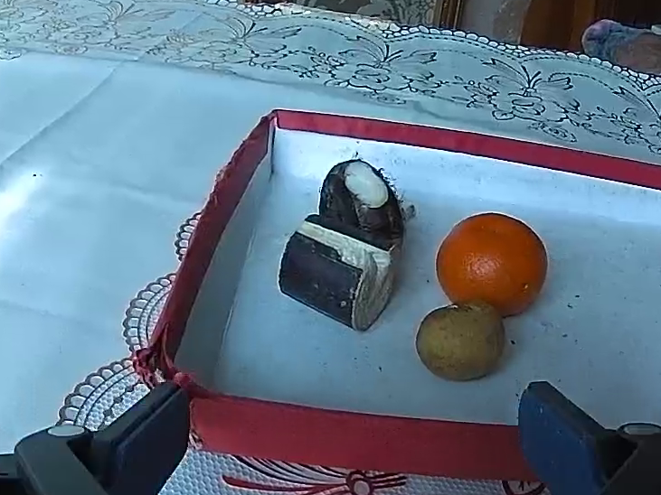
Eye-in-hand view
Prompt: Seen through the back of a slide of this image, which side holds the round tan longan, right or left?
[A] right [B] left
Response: [B]

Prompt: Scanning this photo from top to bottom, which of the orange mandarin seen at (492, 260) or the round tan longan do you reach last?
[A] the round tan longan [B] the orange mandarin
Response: [A]

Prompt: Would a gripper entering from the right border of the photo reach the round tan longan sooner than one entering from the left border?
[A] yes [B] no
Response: [A]

